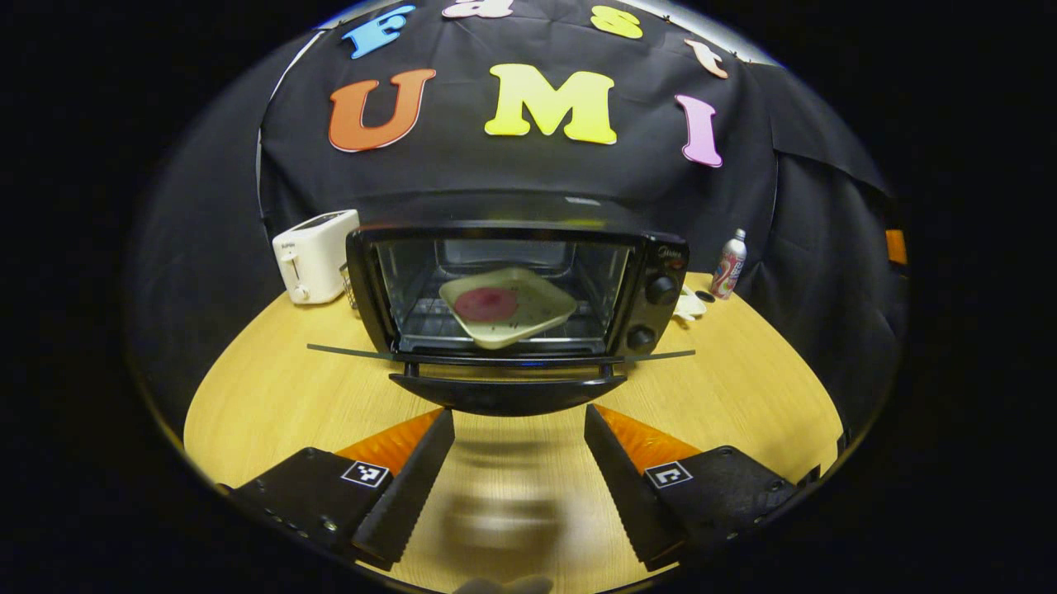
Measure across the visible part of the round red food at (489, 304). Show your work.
Actual size ≈ 7.4 cm
Edge pixels: (454, 304), (517, 304)
Size in the image = 517 − 454 = 63 px
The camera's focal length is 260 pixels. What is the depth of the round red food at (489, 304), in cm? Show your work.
Depth = focal length × actual size ÷ size in the image = 260 × 7.4 ÷ 63 = 30.5 cm
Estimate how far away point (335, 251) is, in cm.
37.5
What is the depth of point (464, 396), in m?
0.132
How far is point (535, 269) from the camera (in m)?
0.415
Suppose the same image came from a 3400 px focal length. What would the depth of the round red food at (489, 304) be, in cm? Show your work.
Depth = focal length × actual size ÷ size in the image = 3400 × 7.4 ÷ 63 = 399.4 cm
